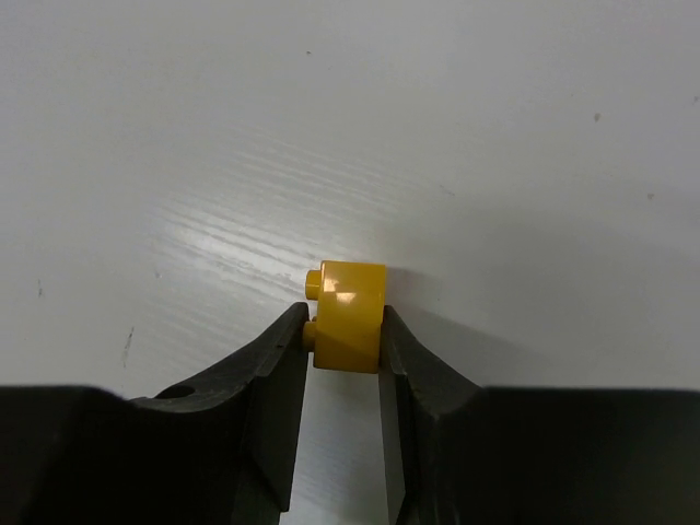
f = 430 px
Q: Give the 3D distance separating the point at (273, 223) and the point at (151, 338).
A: ~2.7 in
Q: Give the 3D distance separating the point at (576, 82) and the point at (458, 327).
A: ~4.0 in
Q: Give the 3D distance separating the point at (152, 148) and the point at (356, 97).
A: ~3.4 in
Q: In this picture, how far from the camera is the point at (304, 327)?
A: Its depth is about 5.1 in.
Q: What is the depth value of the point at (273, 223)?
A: 6.6 in from the camera.
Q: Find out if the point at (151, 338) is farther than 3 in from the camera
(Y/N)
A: Y
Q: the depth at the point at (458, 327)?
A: That's 6.3 in.
